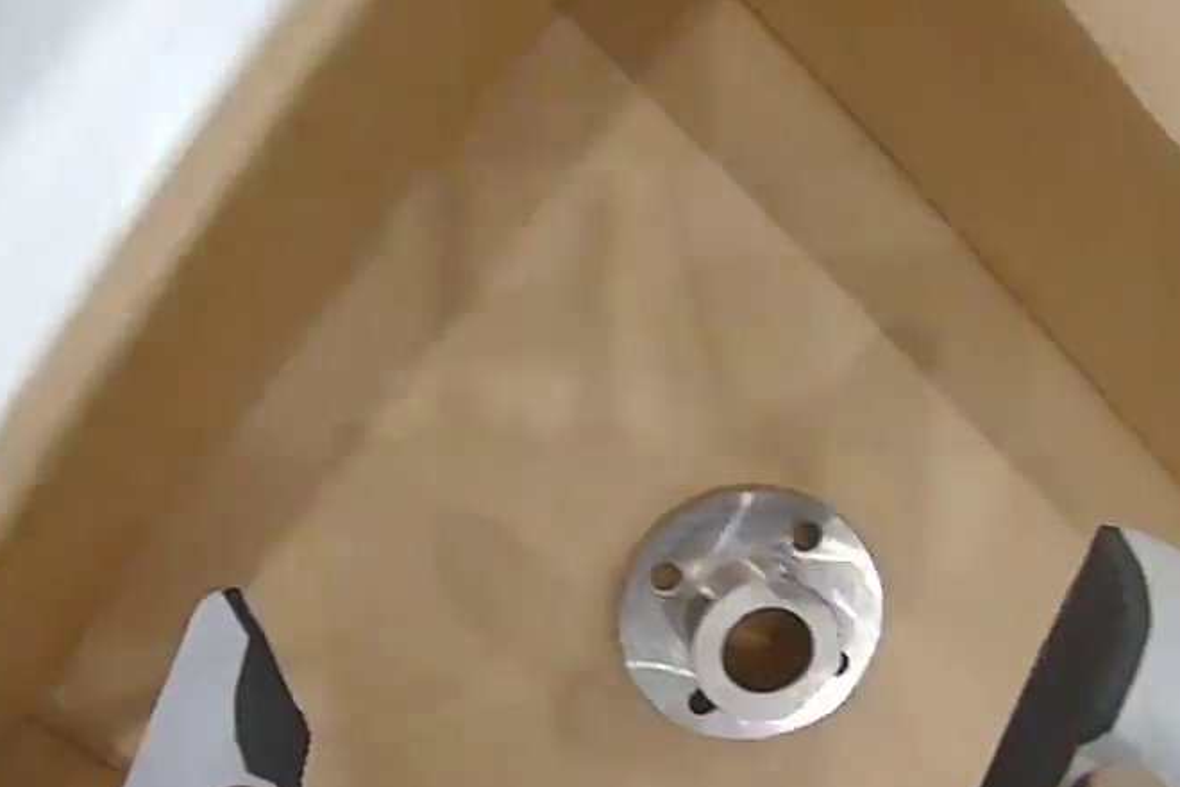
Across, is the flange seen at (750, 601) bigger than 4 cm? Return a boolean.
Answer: true
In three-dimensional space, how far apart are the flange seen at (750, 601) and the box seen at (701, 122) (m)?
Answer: Estimated: 0.099 m.
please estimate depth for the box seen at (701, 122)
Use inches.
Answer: Roughly 6.7 in from the viewpoint.
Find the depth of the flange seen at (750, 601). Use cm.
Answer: It's 18.6 cm away.
